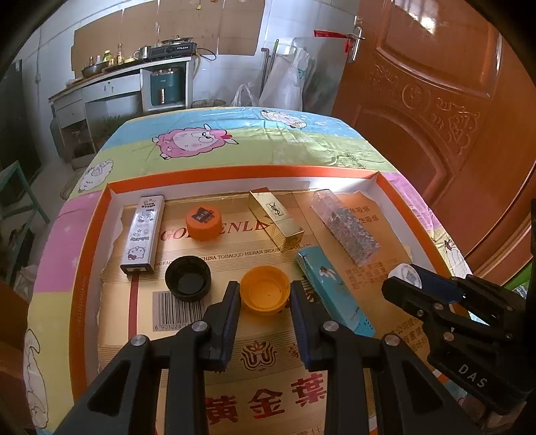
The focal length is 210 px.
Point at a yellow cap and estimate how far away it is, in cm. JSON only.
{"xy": [264, 290], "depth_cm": 12.5}
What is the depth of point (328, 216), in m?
0.18
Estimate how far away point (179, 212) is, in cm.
17.3
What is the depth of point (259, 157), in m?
0.26
